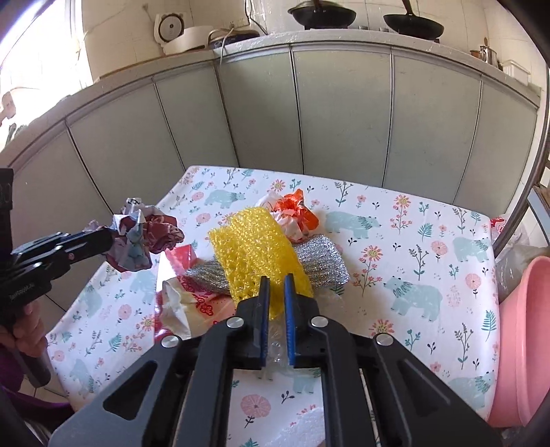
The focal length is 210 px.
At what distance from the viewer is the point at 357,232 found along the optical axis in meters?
0.228

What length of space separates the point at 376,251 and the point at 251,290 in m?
0.147

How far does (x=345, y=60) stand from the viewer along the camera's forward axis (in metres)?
0.580

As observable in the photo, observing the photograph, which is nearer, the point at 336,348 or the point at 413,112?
the point at 336,348

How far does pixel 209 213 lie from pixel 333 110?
73.2 cm

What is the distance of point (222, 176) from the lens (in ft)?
1.123

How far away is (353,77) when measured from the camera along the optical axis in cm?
62.1

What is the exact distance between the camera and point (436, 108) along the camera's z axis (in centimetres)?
54.1

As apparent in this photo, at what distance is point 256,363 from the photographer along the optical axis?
65 mm

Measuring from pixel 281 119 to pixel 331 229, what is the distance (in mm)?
803

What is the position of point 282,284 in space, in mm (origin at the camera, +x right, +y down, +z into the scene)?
(4, 34, 122)

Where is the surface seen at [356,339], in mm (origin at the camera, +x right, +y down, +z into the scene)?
(32, 45, 71)

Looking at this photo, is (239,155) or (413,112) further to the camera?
(239,155)

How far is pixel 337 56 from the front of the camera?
0.580 m

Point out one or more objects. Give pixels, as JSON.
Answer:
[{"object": "yellow foam mesh net", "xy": [256, 246]}]

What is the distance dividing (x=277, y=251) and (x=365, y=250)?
0.398 feet

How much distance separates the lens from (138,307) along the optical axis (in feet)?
0.629

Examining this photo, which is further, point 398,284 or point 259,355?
point 398,284
